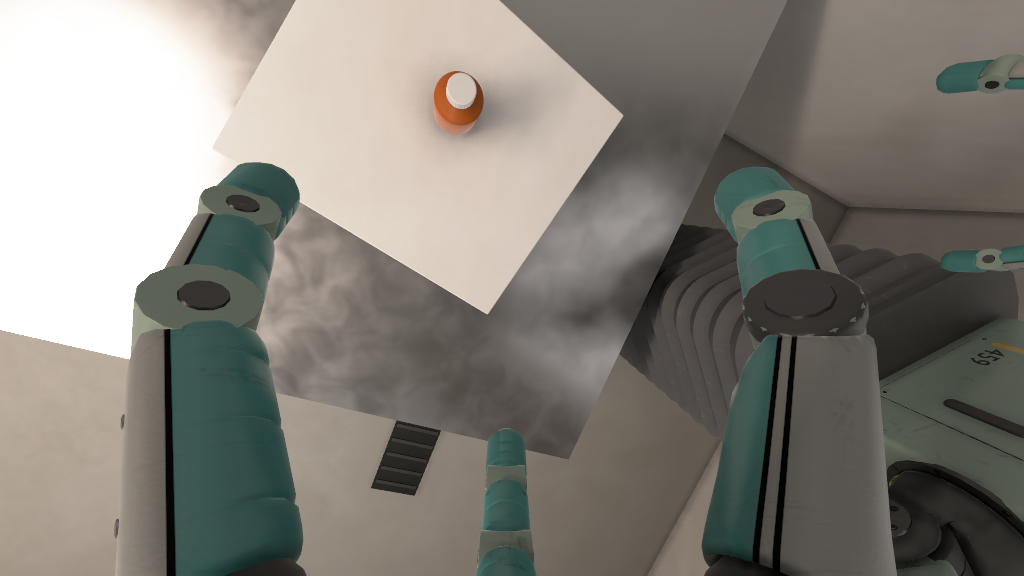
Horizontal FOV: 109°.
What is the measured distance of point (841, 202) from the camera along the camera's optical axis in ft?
5.840

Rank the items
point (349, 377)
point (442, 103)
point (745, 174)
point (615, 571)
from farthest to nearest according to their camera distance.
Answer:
point (615, 571) > point (349, 377) > point (442, 103) > point (745, 174)

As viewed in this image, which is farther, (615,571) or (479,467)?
(615,571)

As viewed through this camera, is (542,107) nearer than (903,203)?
Yes

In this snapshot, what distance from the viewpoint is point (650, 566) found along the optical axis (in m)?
2.143

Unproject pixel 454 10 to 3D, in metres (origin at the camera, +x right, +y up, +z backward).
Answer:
(-0.056, 0.272, -0.362)

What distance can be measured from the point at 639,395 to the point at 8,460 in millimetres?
2491

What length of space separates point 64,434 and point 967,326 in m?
2.421

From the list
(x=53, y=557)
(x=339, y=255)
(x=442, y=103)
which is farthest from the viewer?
(x=53, y=557)

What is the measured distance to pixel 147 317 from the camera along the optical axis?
58mm

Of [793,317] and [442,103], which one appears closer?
[793,317]

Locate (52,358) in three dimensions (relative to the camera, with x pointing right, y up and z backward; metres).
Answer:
(-1.589, -0.244, -1.278)

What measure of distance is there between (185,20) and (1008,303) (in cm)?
106.8

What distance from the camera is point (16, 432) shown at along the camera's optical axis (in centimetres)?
131.2

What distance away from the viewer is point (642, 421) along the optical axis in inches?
73.54

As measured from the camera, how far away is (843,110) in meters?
1.121

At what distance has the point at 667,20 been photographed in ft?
1.769

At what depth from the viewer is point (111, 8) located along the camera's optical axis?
1.362 ft

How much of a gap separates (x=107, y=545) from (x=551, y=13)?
94.00 inches

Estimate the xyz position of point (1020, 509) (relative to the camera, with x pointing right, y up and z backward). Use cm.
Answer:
(42.2, -18.4, -30.7)

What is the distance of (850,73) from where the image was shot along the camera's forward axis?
3.172 feet

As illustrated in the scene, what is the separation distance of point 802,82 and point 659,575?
243.7cm

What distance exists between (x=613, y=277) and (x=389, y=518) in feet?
5.582
